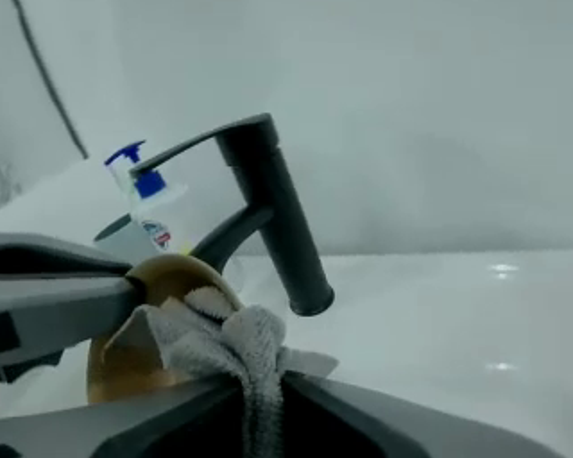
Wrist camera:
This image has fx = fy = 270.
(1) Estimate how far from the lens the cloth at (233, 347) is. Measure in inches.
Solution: approx. 4.0 inches
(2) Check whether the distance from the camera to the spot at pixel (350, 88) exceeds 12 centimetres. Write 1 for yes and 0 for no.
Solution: 1
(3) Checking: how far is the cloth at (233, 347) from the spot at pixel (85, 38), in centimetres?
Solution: approx. 51.7 centimetres
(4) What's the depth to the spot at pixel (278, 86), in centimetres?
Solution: approx. 24.9 centimetres
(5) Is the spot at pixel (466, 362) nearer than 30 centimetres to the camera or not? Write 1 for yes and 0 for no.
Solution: 1
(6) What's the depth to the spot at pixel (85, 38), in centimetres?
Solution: approx. 31.8 centimetres
